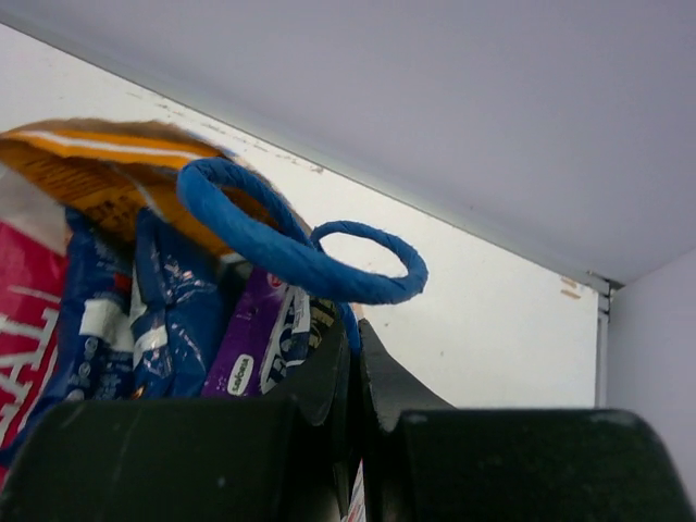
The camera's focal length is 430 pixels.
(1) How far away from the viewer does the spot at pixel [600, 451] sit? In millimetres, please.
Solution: Looks like 31 millimetres.
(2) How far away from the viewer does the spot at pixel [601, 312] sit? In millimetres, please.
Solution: Looks like 631 millimetres.
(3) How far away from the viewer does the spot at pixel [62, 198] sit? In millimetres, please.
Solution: Looks like 289 millimetres.
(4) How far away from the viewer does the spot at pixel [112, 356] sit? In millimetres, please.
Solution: Looks like 272 millimetres.
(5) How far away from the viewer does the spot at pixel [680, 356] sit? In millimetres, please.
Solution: Looks like 517 millimetres.
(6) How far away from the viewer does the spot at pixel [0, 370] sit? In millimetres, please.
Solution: Looks like 261 millimetres.
